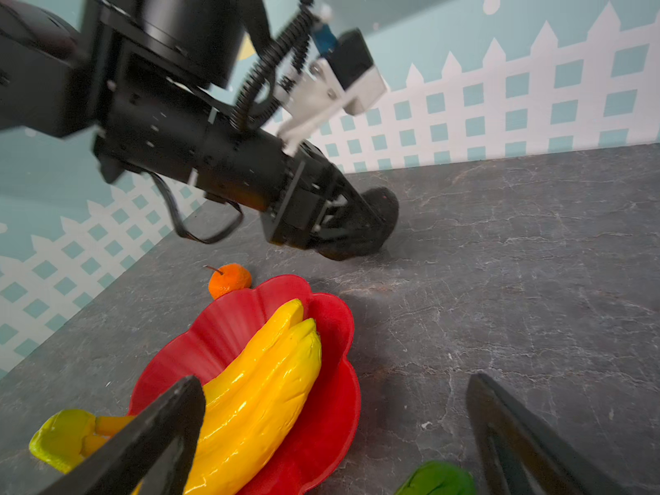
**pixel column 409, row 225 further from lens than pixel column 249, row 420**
Yes

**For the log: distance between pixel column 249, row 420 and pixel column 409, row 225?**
About 12.0in

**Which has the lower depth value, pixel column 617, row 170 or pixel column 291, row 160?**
Pixel column 291, row 160

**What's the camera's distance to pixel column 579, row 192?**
About 13.3in

